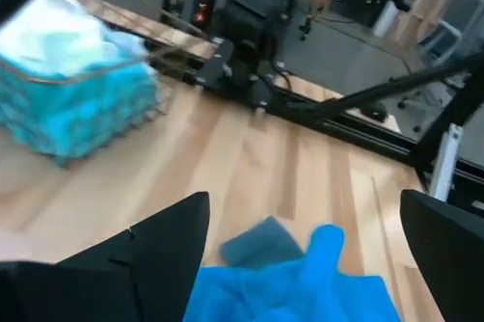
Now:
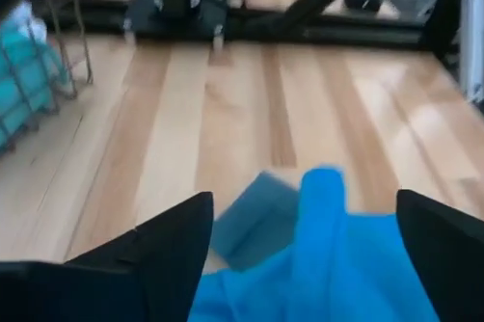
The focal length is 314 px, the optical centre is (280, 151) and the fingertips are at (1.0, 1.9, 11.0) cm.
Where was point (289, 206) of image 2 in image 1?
[285, 244]
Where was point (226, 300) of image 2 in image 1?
[238, 286]
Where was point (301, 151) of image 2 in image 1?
[299, 211]
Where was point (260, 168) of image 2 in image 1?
[269, 213]
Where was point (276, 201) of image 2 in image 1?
[276, 237]
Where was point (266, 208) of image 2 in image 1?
[268, 240]
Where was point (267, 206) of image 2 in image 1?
[269, 239]
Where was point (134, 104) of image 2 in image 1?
[191, 139]
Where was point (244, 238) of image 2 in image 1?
[248, 257]
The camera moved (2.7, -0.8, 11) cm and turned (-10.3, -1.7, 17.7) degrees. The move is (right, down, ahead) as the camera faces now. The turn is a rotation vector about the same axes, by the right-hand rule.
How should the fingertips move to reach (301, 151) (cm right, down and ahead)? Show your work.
In image 1: (299, 211)
Lens distortion: small
Without the rotation = (299, 211) rotated by (10.3, 1.7, -17.7) degrees = (316, 145)
Parallax in x = 316 - 301 = 15 px
Pixels from centre = 316 - 280 = 36 px
Depth = (focal length * move right - pixels from centre * move ahead) / parallax = (314 * 2.7 - 36 * 11) / 15 = (847.8 - 396) / 15 = 451.8 / 15 = 30.1 cm
Right of the camera = (x - centre x) * depth / focal length = (301 - 280) * 30.1 / 314 = 2.0 cm
Down from the camera = (y - centre y) * depth / focal length = (151 - 151) * 30.1 / 314 = 0.0 cm
Offset = (right, down, depth) - fingertips = (2.0, 0.0, 30.1) - (1.0, 1.9, 11.0) = (1.0, -1.9, 19.1) cm
Between the fingers? no
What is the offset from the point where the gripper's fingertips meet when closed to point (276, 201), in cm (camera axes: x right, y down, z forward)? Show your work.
In image 1: (276, 237)
Lens distortion: small
Without the rotation = (276, 237) rotated by (10.3, 1.7, -17.7) degrees = (302, 175)
Parallax in x = 302 - 276 = 26 px
Pixels from centre = 302 - 280 = 22 px
Depth = (focal length * move right - pixels from centre * move ahead) / parallax = (314 * 2.7 - 22 * 11) / 26 = (847.8 - 242) / 26 = 605.8 / 26 = 23.3 cm
Right of the camera = (x - centre x) * depth / focal length = (276 - 280) * 23.3 / 314 = -0.3 cm
Down from the camera = (y - centre y) * depth / focal length = (201 - 151) * 23.3 / 314 = 3.7 cm
Offset = (right, down, depth) - fingertips = (-0.3, 3.7, 23.3) - (1.0, 1.9, 11.0) = (-1.3, 1.8, 12.3) cm
Between the fingers? no
